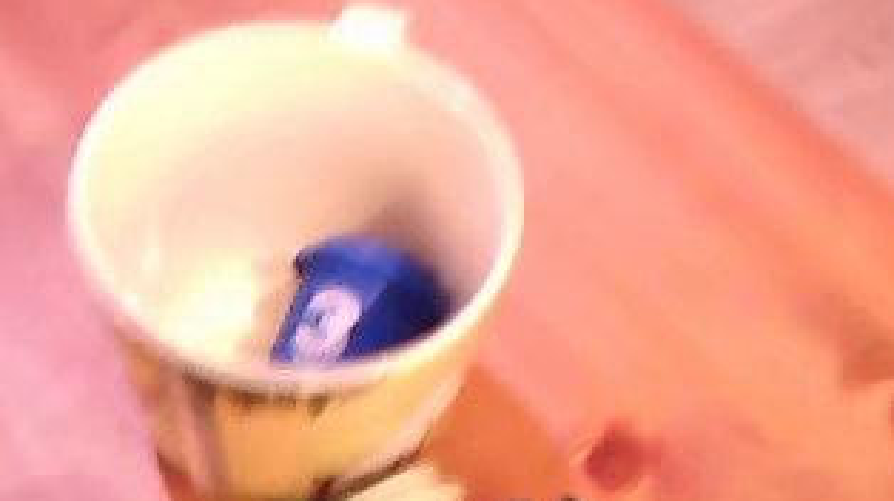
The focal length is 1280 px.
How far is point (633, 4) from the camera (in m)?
0.38
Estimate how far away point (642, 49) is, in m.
0.37
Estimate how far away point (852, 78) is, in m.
1.38
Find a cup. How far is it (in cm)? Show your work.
Location: (280, 135)
Edges: (221, 28), (404, 458)
Span in the image = sqrt((404 - 221)^2 + (458 - 28)^2) = 467 px
Actual span ≈ 9.2 cm
Distance = focal length * actual span / span in the image = 1280 * 9.2 / 467 = 25.2 cm
